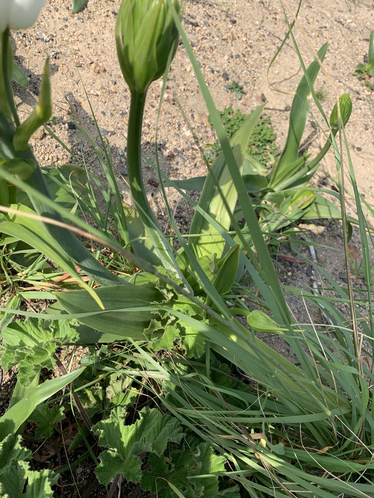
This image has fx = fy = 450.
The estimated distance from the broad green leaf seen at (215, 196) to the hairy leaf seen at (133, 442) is twenty-seven centimetres.
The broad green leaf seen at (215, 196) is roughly four centimetres across.
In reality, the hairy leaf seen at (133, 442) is eight centimetres wide.
